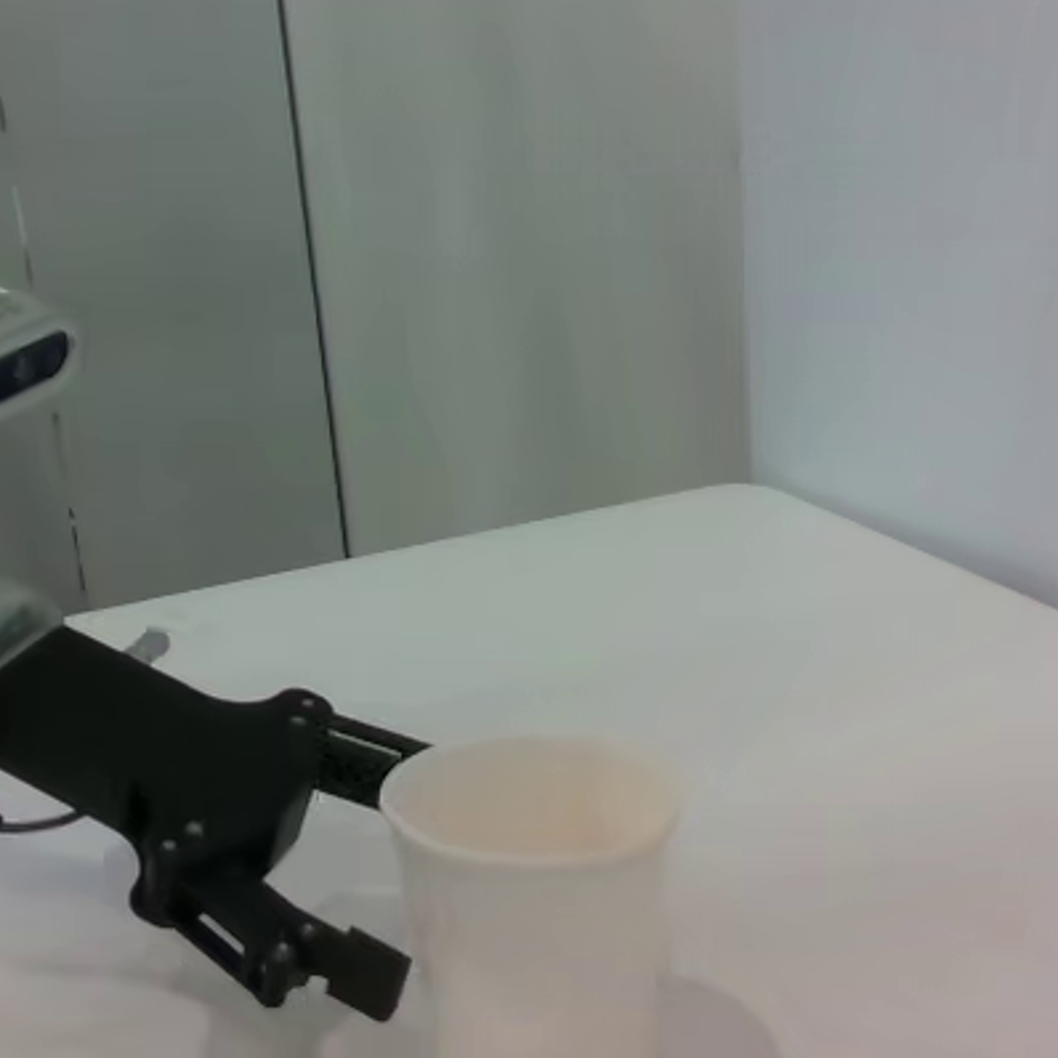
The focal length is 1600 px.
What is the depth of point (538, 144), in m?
1.341
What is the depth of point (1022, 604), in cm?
73.0
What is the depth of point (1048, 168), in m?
0.691
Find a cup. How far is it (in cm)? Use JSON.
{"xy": [514, 945], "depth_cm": 39.2}
